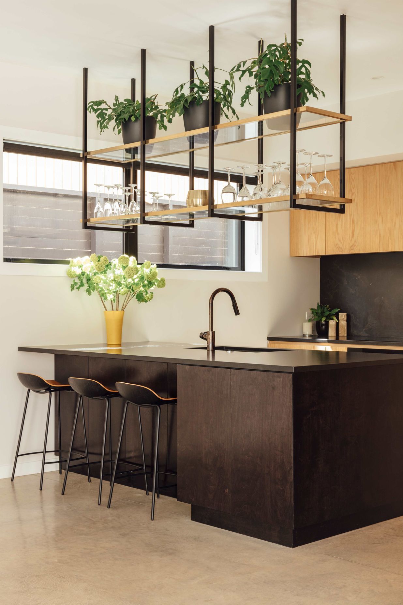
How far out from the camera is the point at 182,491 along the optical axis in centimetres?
388

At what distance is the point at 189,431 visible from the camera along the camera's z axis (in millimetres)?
3869

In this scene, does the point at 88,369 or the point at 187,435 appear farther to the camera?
the point at 88,369

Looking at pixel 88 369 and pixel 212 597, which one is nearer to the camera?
pixel 212 597

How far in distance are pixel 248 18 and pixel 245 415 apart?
2417 millimetres

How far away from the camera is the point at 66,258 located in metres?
5.56

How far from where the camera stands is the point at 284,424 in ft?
11.1

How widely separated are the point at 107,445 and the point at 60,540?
1.29 meters

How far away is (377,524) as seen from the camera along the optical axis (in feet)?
12.6

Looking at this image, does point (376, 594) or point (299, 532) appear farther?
point (299, 532)

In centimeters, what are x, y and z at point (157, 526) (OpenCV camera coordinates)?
(-25, 125, 383)

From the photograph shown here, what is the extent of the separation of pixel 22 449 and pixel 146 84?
3050mm

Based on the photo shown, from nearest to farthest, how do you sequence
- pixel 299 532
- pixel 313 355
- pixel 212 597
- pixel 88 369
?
pixel 212 597, pixel 299 532, pixel 313 355, pixel 88 369

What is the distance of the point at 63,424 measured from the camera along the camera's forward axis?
529 centimetres

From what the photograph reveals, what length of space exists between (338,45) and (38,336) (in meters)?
3.04

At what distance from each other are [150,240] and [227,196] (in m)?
2.00

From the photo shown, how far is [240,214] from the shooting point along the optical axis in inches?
171

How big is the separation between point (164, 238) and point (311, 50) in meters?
2.23

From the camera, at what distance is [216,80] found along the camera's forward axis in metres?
5.24

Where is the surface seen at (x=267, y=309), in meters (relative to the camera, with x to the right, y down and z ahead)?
(0.67, 0.07, 6.94)

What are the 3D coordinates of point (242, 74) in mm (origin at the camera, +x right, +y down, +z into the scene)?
(246, -1383, 4145)

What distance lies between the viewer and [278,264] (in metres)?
7.05

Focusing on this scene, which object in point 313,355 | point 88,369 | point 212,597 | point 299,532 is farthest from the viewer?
point 88,369
